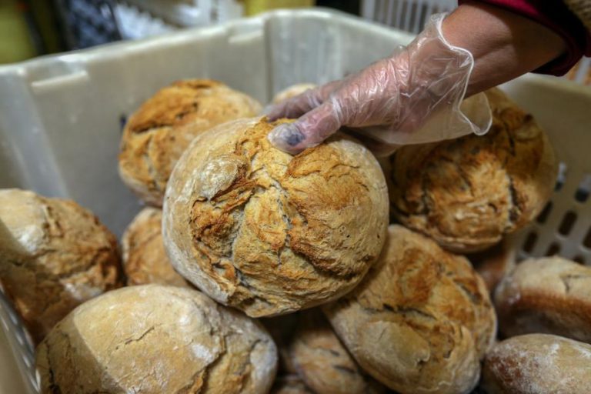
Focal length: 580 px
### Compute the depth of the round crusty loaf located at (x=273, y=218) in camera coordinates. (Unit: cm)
Approx. 47.6 cm

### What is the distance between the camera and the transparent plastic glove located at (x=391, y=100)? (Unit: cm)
Approx. 52.3 cm

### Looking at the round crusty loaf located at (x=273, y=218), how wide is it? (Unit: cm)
Approx. 18.7 cm

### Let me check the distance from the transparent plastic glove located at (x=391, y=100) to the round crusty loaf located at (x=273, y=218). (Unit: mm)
Approx. 155 mm

